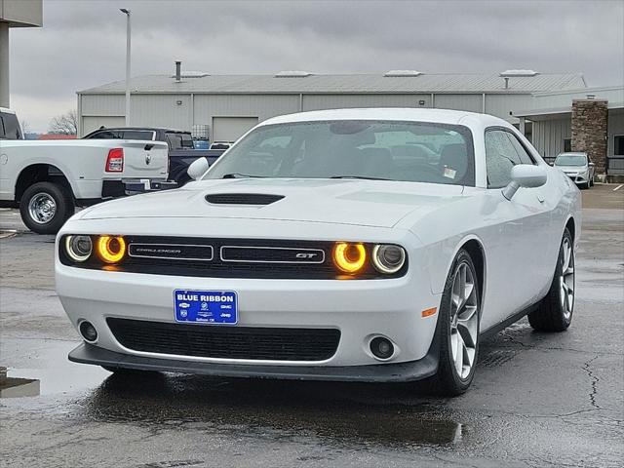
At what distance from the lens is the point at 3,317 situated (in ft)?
27.0

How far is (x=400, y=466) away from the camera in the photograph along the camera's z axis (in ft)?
13.9

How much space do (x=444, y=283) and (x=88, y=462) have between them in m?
1.81

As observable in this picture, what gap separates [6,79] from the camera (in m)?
32.8

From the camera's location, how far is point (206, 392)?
218 inches

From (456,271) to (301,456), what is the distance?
4.56ft

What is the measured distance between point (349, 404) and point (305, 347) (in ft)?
1.73

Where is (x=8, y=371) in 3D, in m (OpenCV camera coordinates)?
(-1.69, 0.77, 6.14)

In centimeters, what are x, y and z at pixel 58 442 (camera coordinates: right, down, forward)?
(-105, 86, 458)

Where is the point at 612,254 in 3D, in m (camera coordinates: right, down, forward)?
(3.86, 0.27, 14.19)

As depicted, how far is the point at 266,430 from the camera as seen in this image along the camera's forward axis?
15.7 feet

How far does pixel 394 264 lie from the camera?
4.85 metres

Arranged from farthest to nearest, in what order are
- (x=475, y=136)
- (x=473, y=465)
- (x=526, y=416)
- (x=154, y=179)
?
(x=154, y=179) → (x=475, y=136) → (x=526, y=416) → (x=473, y=465)

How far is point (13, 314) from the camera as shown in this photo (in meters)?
8.39

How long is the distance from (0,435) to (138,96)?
189 feet

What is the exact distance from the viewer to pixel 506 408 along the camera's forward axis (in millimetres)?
5281

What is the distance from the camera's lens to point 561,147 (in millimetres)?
55438

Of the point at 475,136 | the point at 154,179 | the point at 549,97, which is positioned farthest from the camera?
the point at 549,97

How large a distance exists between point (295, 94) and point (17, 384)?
2116 inches

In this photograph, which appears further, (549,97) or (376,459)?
(549,97)

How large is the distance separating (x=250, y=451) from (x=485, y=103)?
5403cm

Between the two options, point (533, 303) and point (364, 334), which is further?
point (533, 303)

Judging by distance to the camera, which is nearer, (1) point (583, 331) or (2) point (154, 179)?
(1) point (583, 331)
